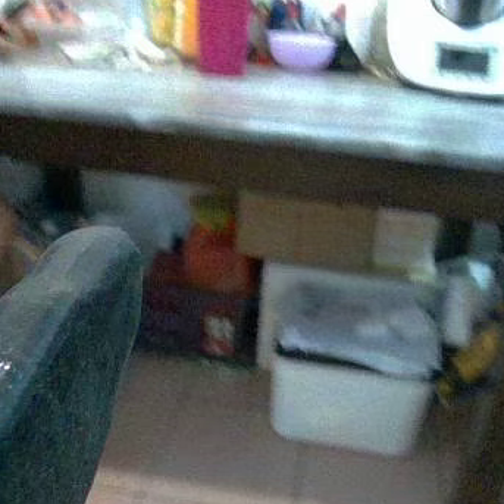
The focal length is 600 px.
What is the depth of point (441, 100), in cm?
103.6
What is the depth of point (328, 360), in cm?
112.2
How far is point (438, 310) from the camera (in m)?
1.271
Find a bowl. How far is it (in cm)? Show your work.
Location: (296, 49)
Edge pixels: (269, 48), (334, 53)
Size in the image = sqrt((334 - 269)^2 + (53 - 48)^2) = 65 px
Actual size ≈ 12.8 cm
Distance = focal length * actual size / size in the image = 600 * 12.8 / 65 = 118.2 cm
